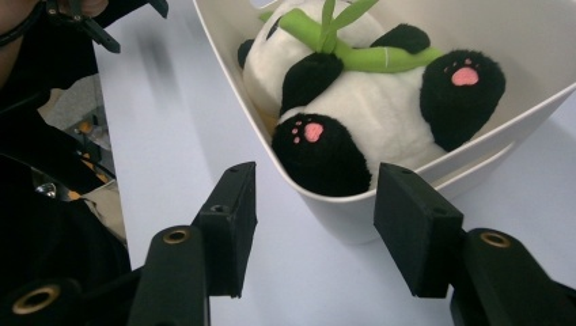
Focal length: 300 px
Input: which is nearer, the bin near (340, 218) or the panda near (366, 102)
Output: the bin
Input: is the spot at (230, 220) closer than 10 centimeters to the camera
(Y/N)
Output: Y
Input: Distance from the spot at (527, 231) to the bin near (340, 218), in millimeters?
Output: 180 millimeters
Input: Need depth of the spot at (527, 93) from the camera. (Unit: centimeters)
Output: 20.5 centimeters
